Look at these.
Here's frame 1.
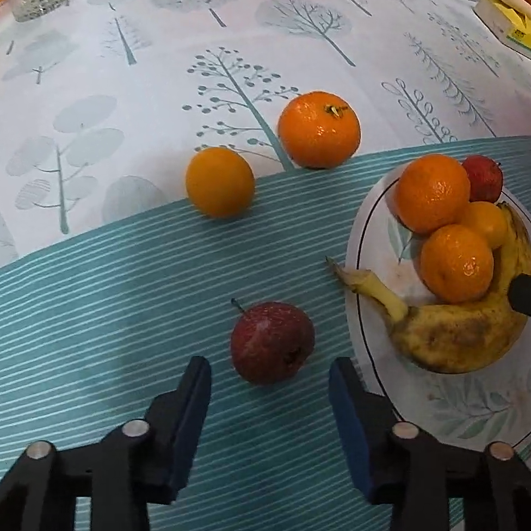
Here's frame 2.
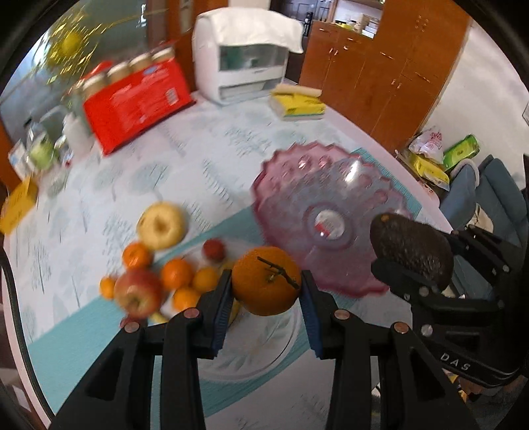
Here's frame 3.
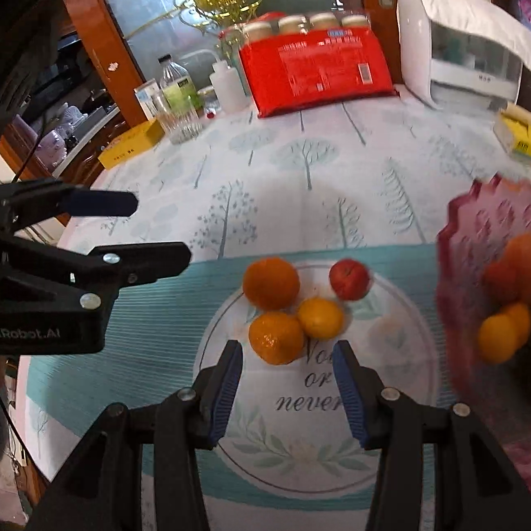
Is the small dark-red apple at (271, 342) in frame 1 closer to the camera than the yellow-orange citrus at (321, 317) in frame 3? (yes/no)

yes

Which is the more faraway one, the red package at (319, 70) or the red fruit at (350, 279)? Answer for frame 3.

red package

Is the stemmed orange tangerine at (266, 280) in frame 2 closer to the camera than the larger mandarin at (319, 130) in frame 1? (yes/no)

yes

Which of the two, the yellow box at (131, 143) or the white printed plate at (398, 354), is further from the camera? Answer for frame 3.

yellow box

